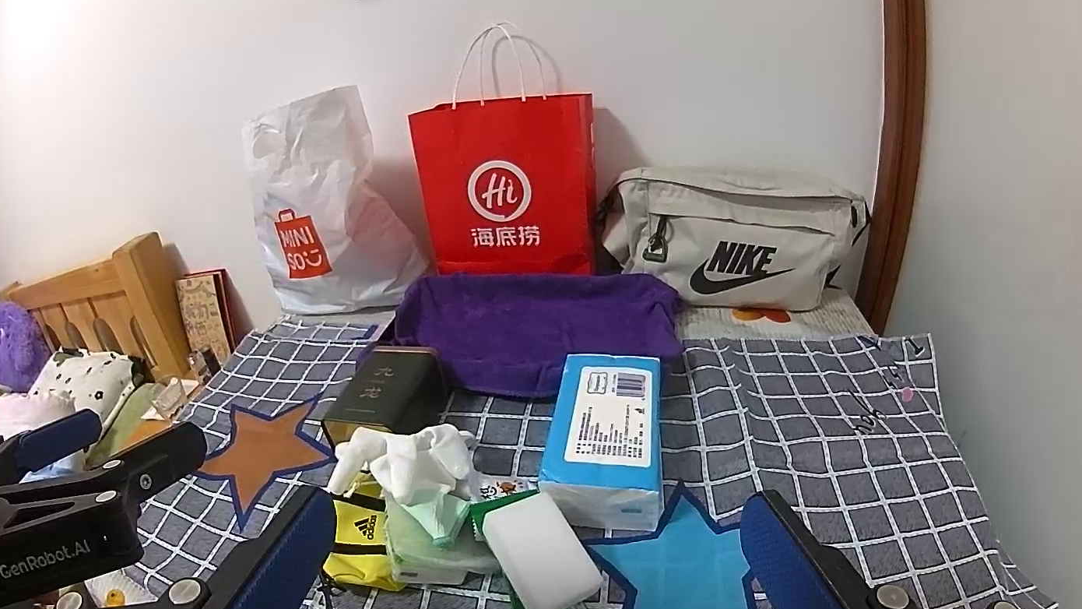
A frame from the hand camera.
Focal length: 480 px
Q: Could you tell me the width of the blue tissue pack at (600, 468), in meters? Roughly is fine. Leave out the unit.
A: 0.09
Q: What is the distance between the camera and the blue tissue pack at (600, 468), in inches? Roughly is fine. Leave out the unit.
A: 13
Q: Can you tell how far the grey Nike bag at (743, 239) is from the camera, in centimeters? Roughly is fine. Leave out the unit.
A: 57
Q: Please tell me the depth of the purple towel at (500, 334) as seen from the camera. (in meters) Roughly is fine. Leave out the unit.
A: 0.60
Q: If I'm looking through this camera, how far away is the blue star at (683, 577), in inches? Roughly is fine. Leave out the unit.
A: 12
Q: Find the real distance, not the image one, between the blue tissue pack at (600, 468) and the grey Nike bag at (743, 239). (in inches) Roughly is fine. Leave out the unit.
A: 15
